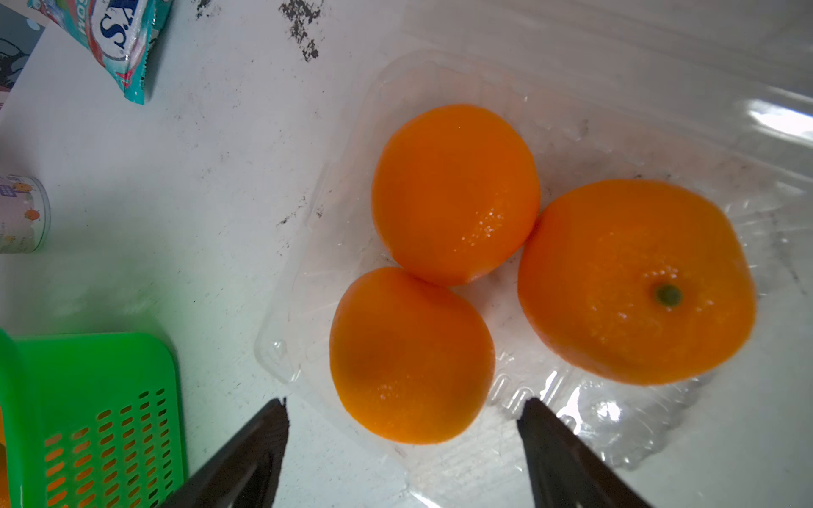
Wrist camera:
If one arm comes in from the left edge of the photo and another from the right, which arm is farther from the container at (614, 108), right or left?
left
Because of the container at (614, 108), which side of the frame is the risky lane, right or left?
right
